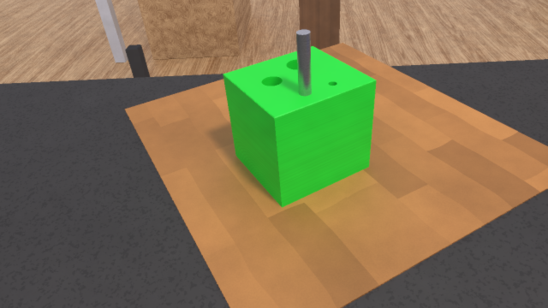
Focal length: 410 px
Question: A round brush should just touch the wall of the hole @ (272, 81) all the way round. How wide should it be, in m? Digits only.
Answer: 0.015

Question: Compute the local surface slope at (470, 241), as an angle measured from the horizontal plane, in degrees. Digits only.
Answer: 0

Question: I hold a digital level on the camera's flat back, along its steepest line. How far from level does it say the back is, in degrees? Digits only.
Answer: 53

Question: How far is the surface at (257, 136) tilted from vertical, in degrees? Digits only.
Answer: 0

